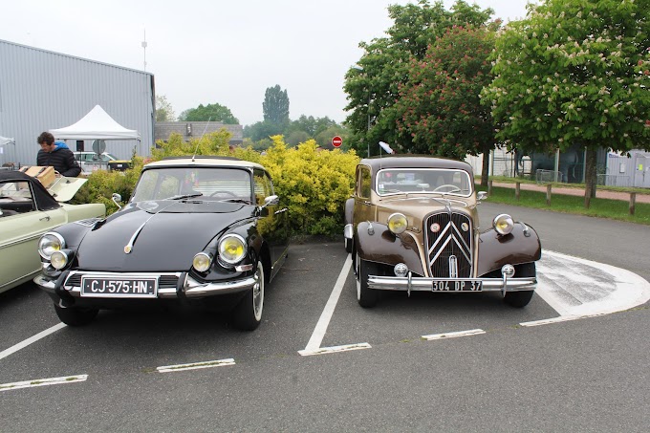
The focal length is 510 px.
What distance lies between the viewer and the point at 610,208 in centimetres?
1653

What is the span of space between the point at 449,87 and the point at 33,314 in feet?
68.6

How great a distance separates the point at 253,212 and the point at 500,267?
274 cm

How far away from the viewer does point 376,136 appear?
3172cm

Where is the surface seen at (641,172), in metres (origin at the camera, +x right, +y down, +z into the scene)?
(17.64, -2.45, 28.56)

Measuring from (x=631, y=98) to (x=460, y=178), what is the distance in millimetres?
9913

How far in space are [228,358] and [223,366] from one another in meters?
0.16

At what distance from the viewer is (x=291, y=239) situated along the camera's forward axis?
34.1 feet

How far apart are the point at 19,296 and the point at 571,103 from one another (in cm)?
1406

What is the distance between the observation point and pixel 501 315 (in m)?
5.50

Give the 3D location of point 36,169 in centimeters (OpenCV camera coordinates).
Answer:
(-438, -71, 779)

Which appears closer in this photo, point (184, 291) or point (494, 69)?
point (184, 291)

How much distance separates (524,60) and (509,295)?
41.1ft

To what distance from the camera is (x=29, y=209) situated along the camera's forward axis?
627 cm

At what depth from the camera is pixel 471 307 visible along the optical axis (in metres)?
5.81

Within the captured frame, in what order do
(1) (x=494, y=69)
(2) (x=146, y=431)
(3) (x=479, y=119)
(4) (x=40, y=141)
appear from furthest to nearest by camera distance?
(3) (x=479, y=119)
(1) (x=494, y=69)
(4) (x=40, y=141)
(2) (x=146, y=431)

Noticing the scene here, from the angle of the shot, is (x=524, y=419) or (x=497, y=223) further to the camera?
(x=497, y=223)

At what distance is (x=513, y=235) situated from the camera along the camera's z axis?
5.83 metres

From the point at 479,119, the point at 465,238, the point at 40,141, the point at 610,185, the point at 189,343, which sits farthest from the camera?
the point at 610,185

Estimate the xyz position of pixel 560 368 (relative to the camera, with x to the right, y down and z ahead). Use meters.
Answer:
(1.86, 1.20, 4.05)

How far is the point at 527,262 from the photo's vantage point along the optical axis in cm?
561

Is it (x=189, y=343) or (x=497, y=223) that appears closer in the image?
(x=189, y=343)

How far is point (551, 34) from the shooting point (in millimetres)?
15203
